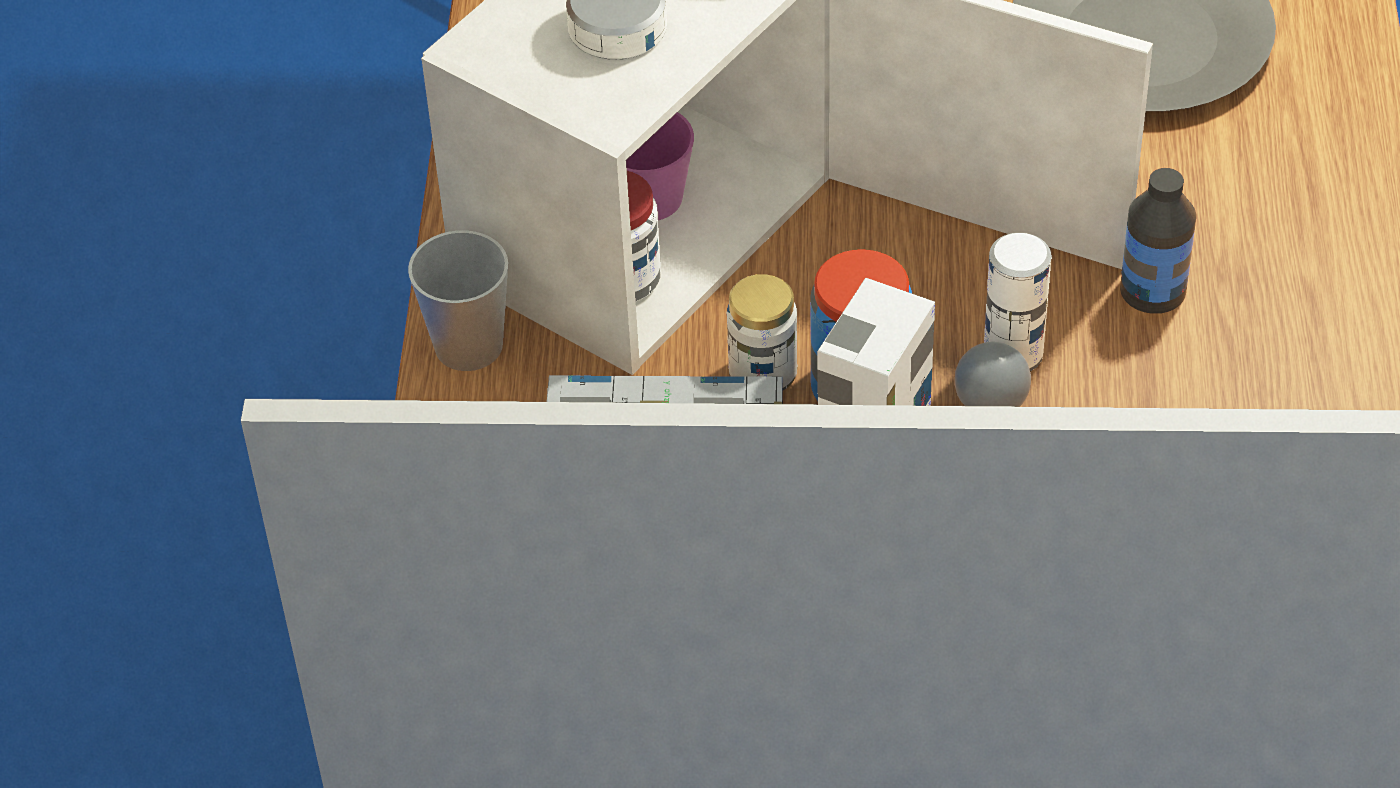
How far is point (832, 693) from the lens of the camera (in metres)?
2.24

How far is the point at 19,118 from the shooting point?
4.26 meters

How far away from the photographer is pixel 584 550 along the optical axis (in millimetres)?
2118

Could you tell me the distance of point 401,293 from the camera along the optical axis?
13.166 ft

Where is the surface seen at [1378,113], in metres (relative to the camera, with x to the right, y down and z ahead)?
(0.649, -0.268, 2.846)

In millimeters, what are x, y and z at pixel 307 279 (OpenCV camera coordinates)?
(-532, -155, 4035)

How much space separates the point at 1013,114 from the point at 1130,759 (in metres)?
0.64

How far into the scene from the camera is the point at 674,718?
2270 mm

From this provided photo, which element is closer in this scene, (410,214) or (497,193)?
(497,193)

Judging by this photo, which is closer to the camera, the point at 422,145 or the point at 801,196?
the point at 801,196

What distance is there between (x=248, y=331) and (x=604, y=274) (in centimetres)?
149.1

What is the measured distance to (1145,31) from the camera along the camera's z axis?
2.93 metres

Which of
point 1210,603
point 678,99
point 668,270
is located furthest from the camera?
point 668,270

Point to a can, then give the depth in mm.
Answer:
(1018, 294), 2558 mm

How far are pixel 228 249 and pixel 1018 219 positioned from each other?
5.381 feet

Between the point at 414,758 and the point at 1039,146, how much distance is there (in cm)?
79.9

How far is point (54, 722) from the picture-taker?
3566mm

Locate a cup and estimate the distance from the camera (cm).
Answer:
(462, 296), 268.2 cm

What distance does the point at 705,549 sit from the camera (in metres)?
2.11
